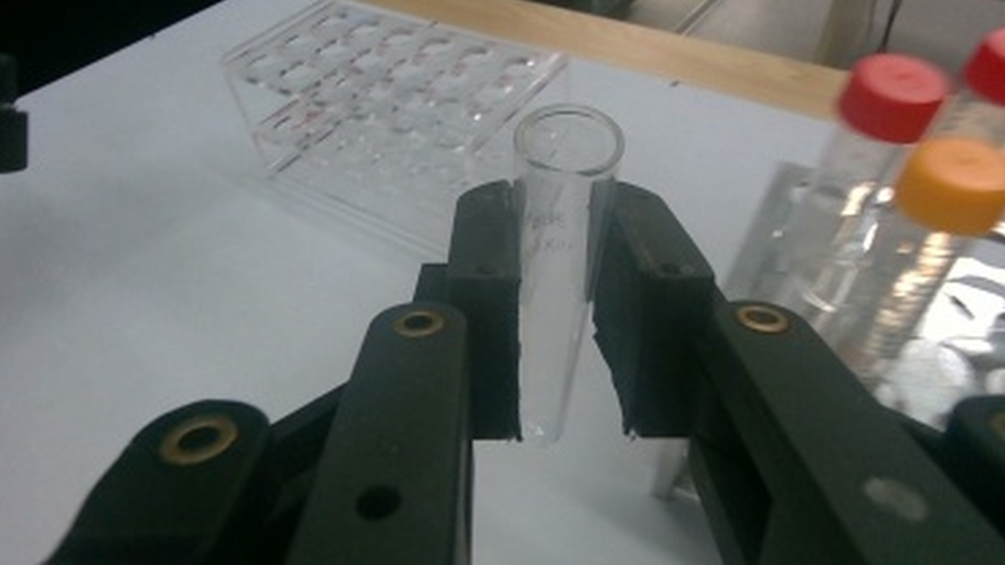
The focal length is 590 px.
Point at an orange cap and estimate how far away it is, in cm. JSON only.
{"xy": [957, 186], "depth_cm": 11.5}
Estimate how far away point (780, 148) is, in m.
0.328
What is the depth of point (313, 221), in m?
0.312
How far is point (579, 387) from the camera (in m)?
0.233
